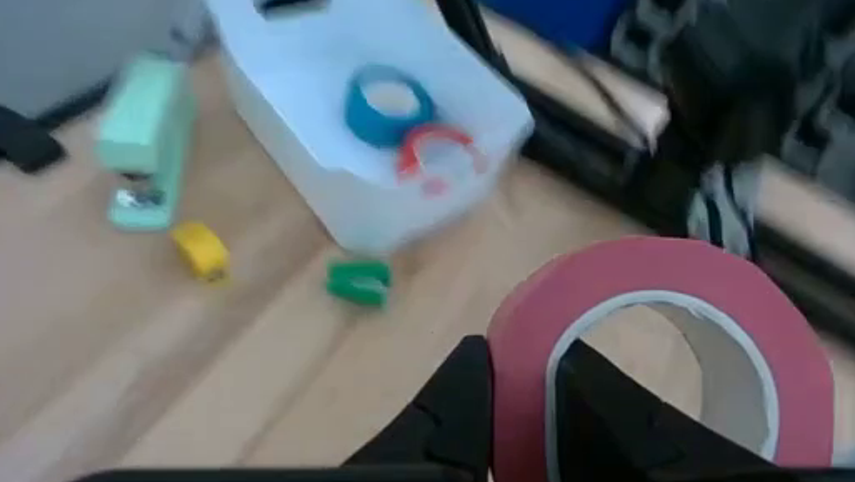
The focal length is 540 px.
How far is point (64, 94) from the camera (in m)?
0.362
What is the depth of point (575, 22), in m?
1.851
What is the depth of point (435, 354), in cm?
32.5
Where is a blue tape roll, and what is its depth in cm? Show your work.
Location: (387, 102)
Edge pixels: (356, 135), (413, 78)
Span in the image = sqrt((413 - 356)**2 + (135 - 78)**2) = 81 px
True span ~ 6.1 cm
Depth = focal length * true span / span in the image = 540 * 6.1 / 81 = 40.7 cm
